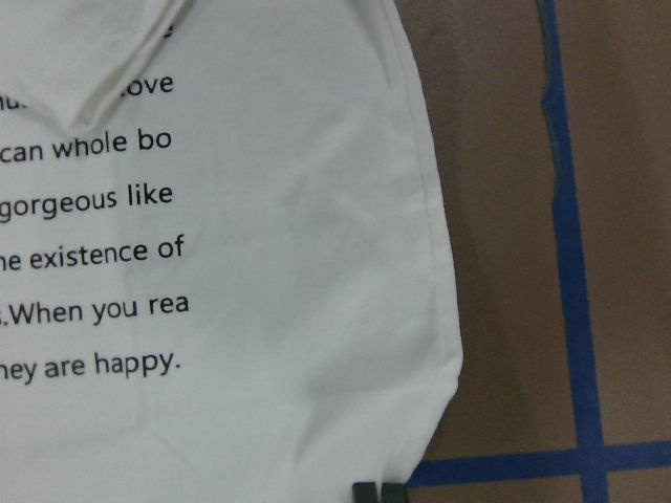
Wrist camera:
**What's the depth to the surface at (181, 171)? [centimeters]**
20.0

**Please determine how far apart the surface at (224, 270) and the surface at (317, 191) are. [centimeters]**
5.0

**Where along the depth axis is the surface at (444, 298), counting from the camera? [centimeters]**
19.0

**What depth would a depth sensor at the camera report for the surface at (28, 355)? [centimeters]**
20.2

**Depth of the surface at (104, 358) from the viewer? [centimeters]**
20.0

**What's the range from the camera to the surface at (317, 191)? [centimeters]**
19.5

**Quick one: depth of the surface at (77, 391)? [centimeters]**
20.0

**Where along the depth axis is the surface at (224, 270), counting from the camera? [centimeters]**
19.7

